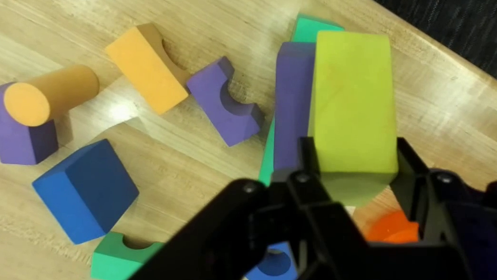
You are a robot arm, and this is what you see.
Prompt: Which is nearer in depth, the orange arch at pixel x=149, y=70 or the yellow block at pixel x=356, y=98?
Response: the yellow block

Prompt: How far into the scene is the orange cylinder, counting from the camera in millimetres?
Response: 309 millimetres

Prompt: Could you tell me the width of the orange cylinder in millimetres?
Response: 39 millimetres

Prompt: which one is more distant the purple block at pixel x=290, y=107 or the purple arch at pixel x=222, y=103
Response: the purple arch

